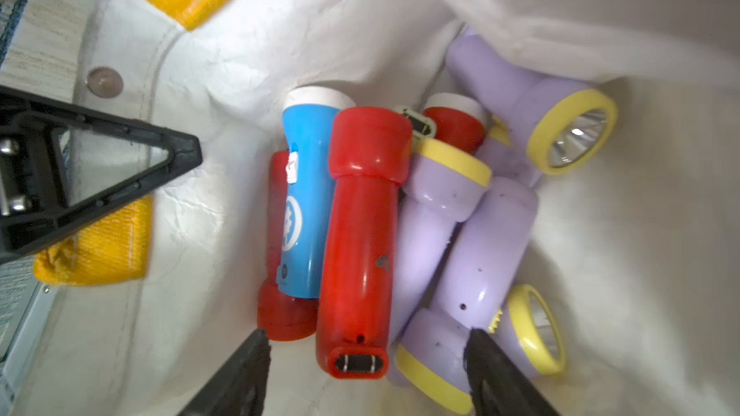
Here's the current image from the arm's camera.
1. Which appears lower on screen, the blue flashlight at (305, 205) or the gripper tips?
the gripper tips
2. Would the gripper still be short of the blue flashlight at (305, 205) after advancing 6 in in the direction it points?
nope
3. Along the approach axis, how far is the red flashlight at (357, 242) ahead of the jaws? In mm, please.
about 50 mm
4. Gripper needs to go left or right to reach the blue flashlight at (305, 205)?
left
